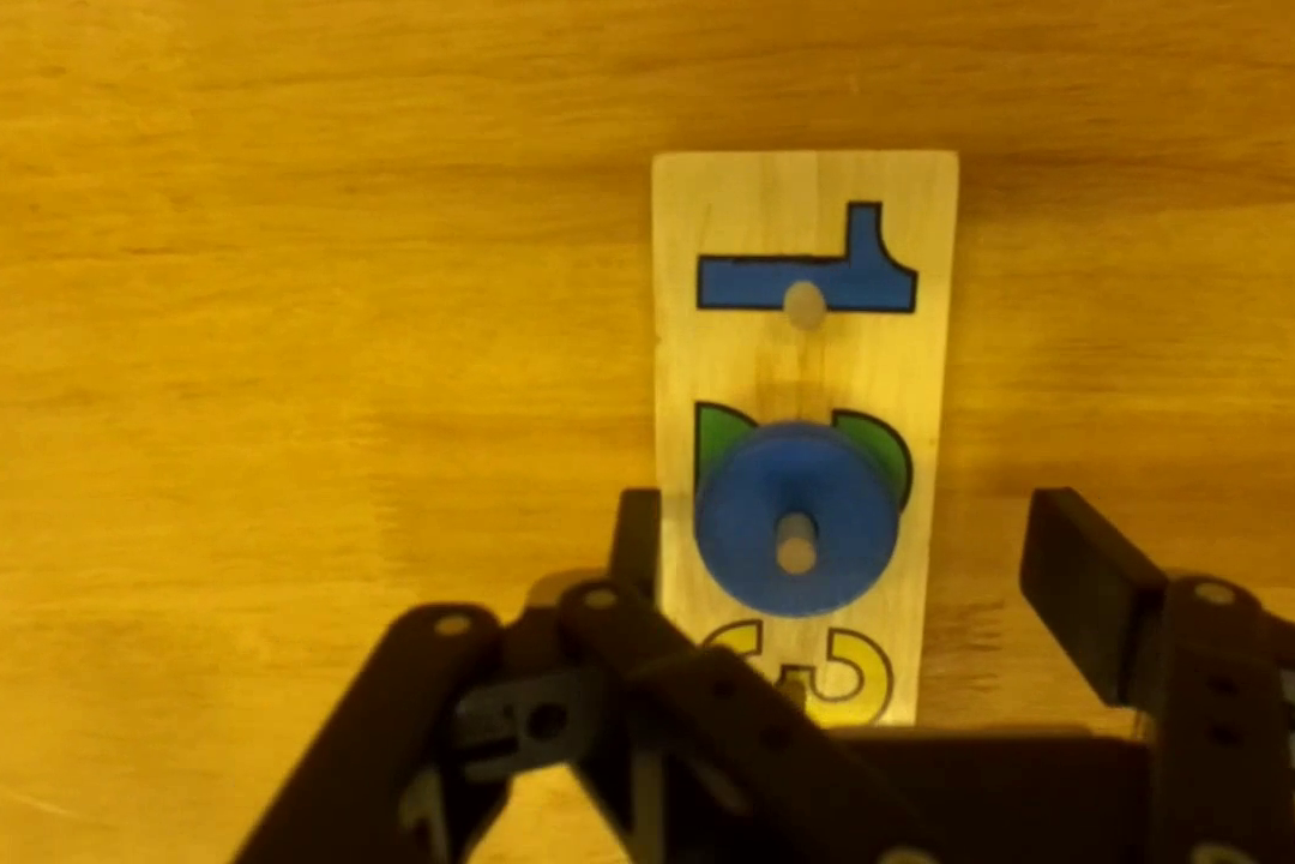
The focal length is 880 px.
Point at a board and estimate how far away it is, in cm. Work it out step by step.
Position in the image: (799, 235)
Opposite edges: (656, 438), (938, 438)
Apparent size = 938 - 656 = 282 px
Real size ≈ 5.5 cm
Depth = focal length * real size / apparent size = 880 * 5.5 / 282 = 17.2 cm
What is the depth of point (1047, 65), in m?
0.154
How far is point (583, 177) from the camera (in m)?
0.168
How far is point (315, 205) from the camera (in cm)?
17.6
